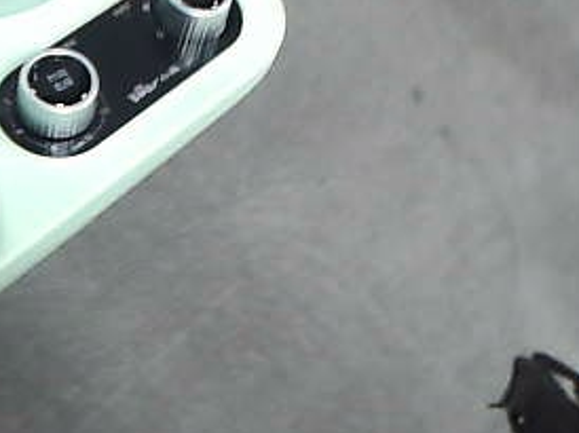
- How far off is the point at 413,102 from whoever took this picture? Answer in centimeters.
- 53.2 cm.
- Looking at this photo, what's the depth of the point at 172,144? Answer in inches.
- 16.4 in.
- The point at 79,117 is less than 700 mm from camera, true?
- Yes.
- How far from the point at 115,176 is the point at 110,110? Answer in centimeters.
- 3.0 cm.
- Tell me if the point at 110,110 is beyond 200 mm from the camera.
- Yes.
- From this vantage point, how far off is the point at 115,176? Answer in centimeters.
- 39.5 cm.
